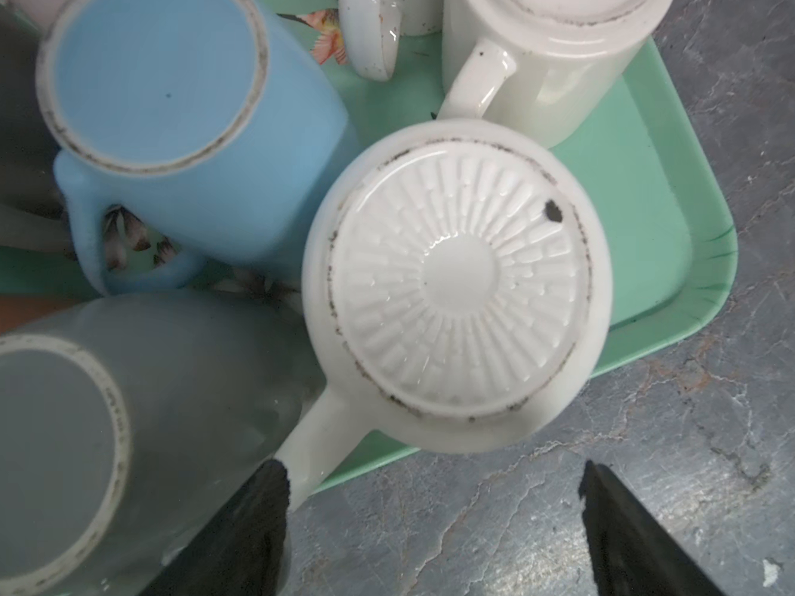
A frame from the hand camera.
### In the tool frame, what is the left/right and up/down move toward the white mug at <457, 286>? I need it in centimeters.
0.6 right, 3.1 up

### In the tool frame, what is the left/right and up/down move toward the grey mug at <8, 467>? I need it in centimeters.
9.2 left, 1.0 up

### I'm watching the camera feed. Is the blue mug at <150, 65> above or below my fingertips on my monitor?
above

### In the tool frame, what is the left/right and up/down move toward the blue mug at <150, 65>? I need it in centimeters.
7.1 left, 8.2 up

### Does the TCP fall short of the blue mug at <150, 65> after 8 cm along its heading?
no

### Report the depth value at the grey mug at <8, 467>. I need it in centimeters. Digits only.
8.6

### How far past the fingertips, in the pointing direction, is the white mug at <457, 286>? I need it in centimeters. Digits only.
3.2

